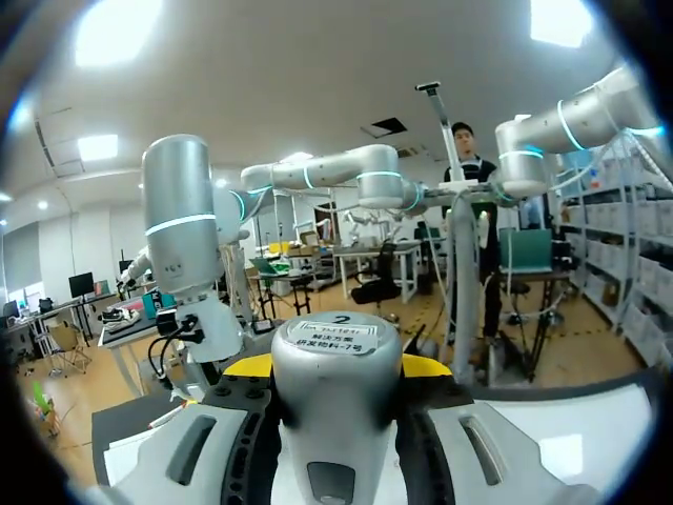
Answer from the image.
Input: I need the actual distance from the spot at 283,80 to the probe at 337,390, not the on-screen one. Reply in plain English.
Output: approx 2.42 meters
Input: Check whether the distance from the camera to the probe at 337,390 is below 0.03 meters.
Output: no
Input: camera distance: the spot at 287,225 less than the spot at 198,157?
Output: no
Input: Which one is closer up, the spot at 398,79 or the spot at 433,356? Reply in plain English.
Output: The spot at 433,356 sits closer.
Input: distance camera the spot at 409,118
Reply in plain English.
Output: Around 2.59 meters.
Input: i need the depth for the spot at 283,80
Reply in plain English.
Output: Looks like 1.58 meters.
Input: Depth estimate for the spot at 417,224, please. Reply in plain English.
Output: Roughly 4.74 meters.
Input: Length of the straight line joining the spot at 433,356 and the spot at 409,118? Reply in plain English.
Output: Around 2.99 meters, point to point.
